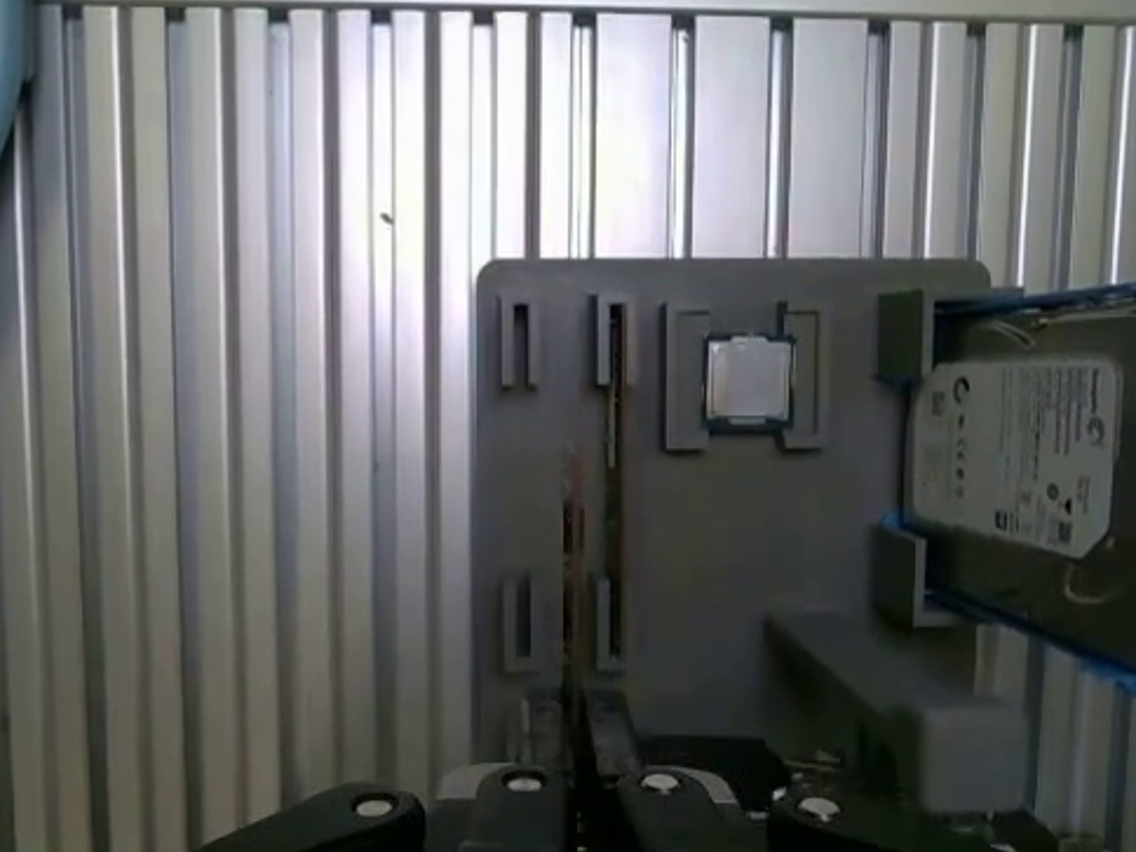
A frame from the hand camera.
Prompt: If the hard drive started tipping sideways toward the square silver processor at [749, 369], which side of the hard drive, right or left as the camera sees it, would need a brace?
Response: left

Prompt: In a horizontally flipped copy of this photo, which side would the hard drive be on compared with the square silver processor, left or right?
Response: left

